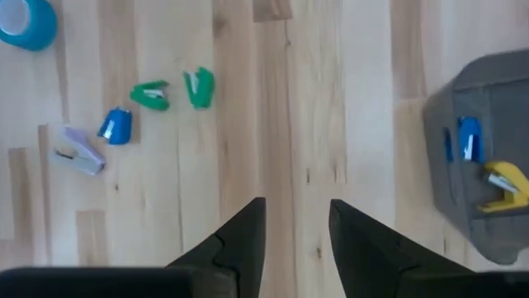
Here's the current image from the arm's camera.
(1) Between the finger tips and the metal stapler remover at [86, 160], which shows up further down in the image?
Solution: The finger tips
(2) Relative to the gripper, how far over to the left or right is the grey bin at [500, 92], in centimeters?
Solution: 19.3 cm to the right
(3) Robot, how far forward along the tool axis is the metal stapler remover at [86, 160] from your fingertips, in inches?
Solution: Approximately 7.9 in
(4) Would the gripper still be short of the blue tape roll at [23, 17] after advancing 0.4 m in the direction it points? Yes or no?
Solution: No
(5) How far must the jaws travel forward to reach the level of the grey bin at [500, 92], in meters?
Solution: Approximately 0.165 m
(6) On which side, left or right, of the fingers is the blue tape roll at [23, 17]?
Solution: Left
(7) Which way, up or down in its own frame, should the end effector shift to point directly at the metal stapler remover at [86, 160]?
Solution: Down
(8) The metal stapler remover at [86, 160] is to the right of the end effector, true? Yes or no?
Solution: No
